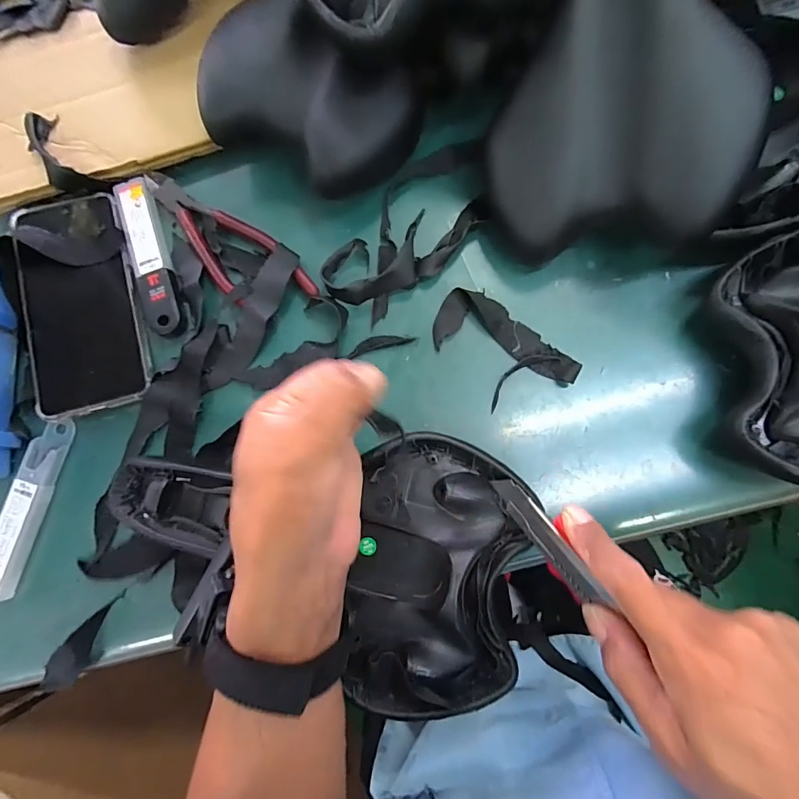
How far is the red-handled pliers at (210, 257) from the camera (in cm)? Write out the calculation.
Opposite edges: (150, 192), (319, 290)
Physical size across the line of sight ≈ 14.6 cm
Size in pixels = √((319 - 150)² + (290 - 192)²) = 195 px
Focal length ≈ 430 px
Distance from the camera = focal length × physical size / size in pixels = 430 × 14.6 / 195 = 32.2 cm
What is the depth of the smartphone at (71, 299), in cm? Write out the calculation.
Opposite edges: (63, 200), (96, 411)
Physical size across the line of sight ≈ 15.6 cm
Size in pixels = √((96 - 63)² + (411 - 200)²) = 214 px
Distance from the camera = focal length × physical size / size in pixels = 430 × 15.6 / 214 = 31.3 cm
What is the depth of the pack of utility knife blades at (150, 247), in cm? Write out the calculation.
Opposite edges: (129, 181), (170, 334)
Physical size across the line of sight ≈ 12.0 cm
Size in pixels = √((170 - 129)² + (334 - 181)²) = 158 px
Distance from the camera = focal length × physical size / size in pixels = 430 × 12.0 / 158 = 32.7 cm
